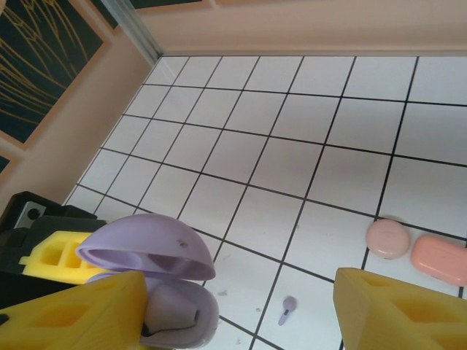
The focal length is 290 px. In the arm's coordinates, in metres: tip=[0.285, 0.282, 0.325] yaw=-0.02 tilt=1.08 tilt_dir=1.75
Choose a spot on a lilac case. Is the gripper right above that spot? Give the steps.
Lilac case: pixel (156, 244)
Where the gripper would land: (334, 341)
Offset right in the image ≈ -0.020 m
Offset up in the image ≈ 0.010 m
Image right, in the arm's axes = (cos(yaw), sin(yaw)) = (cos(-0.02), sin(-0.02)) = (1.000, -0.020)
Image up, in the arm's axes = (-sin(yaw), cos(yaw)) = (0.020, 1.000)
Move = offset right · image right + offset up · image up = -0.020 · (1.000, -0.020) + 0.010 · (0.020, 1.000) = (-0.020, 0.010) m
Goal = tip + move = (0.285, 0.282) + (-0.020, 0.010) = (0.265, 0.292) m
Distance to move = √((-0.020)² + 0.010²) = 0.022 m
Lined up (within 0.02 m)? 0.022 ≥ 0.02, so no
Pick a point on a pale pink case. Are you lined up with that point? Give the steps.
Pale pink case: pixel (441, 259)
Where the gripper would land: (334, 341)
Offset right in the image ≈ 0.134 m
Offset up in the image ≈ 0.075 m
Image right, in the arm's axes = (cos(yaw), sin(yaw)) = (cos(-0.02), sin(-0.02)) = (1.000, -0.020)
Image up, in the arm's axes = (-sin(yaw), cos(yaw)) = (0.020, 1.000)
Move = offset right · image right + offset up · image up = 0.134 · (1.000, -0.020) + 0.075 · (0.020, 1.000) = (0.136, 0.072) m
Goal = tip + move = (0.285, 0.282) + (0.136, 0.072) = (0.421, 0.354) m
Distance to move = √(0.136² + 0.072²) = 0.154 m
Lined up (within 0.02 m)? 0.154 ≥ 0.02, so no
